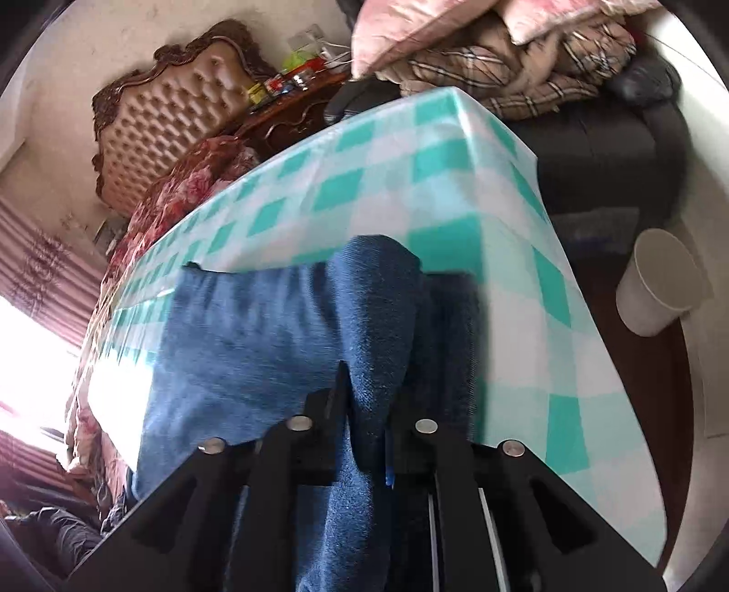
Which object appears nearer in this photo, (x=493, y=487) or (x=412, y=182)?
(x=493, y=487)

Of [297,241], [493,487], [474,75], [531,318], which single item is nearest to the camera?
[493,487]

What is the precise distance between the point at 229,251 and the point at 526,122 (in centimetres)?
57.7

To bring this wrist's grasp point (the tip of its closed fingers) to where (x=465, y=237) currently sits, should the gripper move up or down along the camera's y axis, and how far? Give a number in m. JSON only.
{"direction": "up", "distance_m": 0.079}

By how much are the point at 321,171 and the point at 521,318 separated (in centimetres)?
29.0

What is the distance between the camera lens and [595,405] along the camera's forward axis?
153mm

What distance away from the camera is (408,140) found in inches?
10.51

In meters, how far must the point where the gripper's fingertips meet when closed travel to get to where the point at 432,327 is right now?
0.039

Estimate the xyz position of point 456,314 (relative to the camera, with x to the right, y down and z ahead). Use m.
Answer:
(0.045, 0.006, 0.134)

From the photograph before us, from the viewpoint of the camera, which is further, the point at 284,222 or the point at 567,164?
the point at 567,164

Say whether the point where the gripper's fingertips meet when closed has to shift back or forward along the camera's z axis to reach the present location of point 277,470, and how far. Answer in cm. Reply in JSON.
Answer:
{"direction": "back", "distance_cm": 7.3}

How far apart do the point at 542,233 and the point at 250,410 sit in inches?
10.49

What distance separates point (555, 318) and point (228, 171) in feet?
4.326

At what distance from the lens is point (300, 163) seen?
373 mm

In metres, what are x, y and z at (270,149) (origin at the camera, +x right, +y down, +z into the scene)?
(-0.406, -0.655, 1.024)

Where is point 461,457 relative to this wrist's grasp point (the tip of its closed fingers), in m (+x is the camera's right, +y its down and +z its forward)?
(0.023, 0.003, -0.068)

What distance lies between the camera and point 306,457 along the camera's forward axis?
67 millimetres

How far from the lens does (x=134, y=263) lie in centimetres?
90.5

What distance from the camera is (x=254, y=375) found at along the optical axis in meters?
0.151

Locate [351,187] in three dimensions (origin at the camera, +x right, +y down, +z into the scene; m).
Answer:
(-0.015, -0.118, 0.272)

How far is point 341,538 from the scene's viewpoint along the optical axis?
79 mm

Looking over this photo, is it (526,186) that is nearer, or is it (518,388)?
(518,388)

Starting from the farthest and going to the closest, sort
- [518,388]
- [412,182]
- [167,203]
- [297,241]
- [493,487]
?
[167,203]
[297,241]
[412,182]
[518,388]
[493,487]

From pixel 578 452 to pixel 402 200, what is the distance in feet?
0.790

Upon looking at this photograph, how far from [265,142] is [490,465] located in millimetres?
1262

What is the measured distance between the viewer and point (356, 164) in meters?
0.292

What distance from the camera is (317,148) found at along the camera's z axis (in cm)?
37.0
